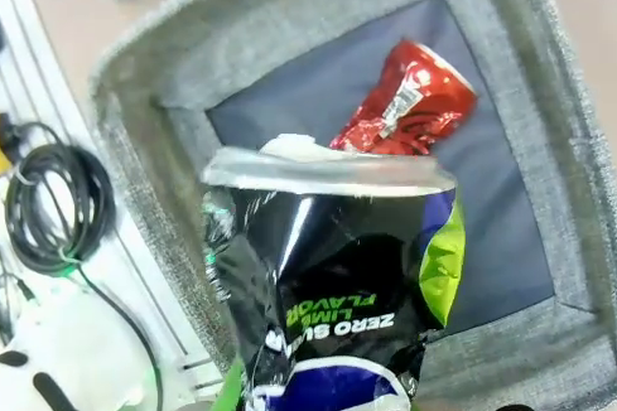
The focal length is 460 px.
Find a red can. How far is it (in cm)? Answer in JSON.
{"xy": [418, 102], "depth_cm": 20.5}
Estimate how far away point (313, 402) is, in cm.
9.2
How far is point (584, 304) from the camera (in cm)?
25.7
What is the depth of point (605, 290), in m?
0.224
